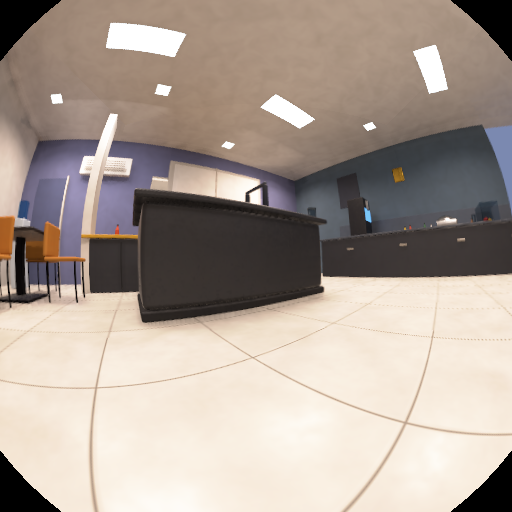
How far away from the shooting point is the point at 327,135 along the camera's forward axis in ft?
12.642

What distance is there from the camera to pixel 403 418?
0.241 meters

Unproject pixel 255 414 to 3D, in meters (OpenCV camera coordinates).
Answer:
(-0.001, 0.396, 0.371)

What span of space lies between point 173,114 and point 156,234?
3.384 meters

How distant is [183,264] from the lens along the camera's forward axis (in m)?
1.286

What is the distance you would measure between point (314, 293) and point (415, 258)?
237.2 centimetres

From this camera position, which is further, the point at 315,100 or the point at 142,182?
the point at 142,182

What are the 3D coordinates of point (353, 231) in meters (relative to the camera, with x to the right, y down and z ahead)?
(2.314, -0.581, 4.177)

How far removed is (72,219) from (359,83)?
6.153m

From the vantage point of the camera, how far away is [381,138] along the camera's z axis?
3551mm

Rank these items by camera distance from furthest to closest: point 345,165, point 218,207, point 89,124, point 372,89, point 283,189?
point 283,189
point 345,165
point 89,124
point 372,89
point 218,207

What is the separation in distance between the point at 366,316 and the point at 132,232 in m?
4.348

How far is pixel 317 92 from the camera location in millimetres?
2500

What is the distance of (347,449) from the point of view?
21.4cm

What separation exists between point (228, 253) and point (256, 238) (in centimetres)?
30.6

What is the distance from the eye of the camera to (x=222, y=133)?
3844mm

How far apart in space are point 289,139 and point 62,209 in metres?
5.497

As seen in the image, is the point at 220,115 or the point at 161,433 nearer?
the point at 161,433

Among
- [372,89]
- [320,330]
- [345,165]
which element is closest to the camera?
[320,330]

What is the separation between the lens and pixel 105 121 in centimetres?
248.3

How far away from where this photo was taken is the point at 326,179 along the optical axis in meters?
5.632

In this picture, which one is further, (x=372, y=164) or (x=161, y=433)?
(x=372, y=164)

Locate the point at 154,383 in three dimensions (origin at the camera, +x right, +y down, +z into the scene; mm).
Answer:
(-326, 409, 468)
